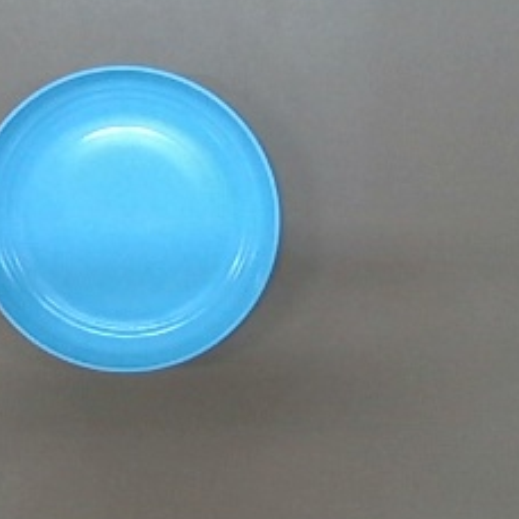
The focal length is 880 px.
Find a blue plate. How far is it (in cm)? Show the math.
Pixel: (125, 218)
Opposite edges: (124, 66), (124, 372)
Apparent size = 372 - 66 = 306 px
Real size: about 19.6 cm
Depth = focal length * real size / apparent size = 880 * 19.6 / 306 = 56.4 cm
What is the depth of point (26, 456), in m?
0.61
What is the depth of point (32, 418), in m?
0.60
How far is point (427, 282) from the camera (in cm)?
58.6
